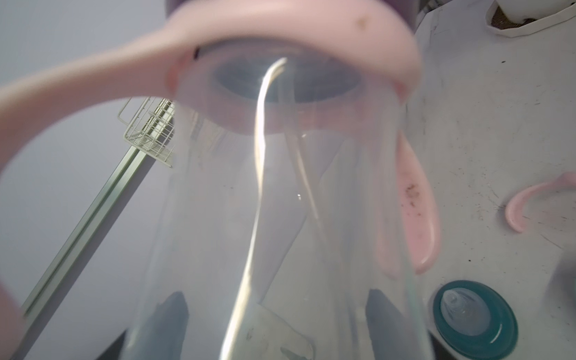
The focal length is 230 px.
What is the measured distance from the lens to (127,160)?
42.6cm

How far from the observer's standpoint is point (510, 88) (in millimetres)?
348

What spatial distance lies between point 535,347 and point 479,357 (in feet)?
0.14

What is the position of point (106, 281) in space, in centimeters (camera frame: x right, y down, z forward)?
(-36.9, 19.2, 46.9)

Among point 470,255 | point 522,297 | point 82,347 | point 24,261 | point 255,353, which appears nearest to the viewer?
point 255,353

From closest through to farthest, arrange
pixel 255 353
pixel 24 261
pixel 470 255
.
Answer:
pixel 255 353 → pixel 470 255 → pixel 24 261

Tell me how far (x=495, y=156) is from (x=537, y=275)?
144 millimetres

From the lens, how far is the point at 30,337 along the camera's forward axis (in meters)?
0.43

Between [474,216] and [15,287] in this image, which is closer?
[474,216]

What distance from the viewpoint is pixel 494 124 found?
0.34 metres

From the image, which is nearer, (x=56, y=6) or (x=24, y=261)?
(x=56, y=6)

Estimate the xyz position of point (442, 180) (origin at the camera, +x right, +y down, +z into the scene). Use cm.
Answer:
(22.9, 0.0, 35.9)

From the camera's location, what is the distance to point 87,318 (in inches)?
18.40

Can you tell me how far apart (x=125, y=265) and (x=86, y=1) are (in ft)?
1.54

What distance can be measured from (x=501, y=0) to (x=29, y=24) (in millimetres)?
768

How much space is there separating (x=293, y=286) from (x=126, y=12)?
519mm

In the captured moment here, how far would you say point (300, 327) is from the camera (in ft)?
0.74

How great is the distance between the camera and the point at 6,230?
390mm

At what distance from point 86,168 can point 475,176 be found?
0.63m

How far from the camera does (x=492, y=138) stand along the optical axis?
1.092 feet

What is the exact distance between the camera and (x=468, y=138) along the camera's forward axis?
1.185 ft

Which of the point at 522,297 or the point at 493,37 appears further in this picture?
the point at 493,37

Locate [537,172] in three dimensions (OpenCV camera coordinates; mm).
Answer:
(281, -9, 276)
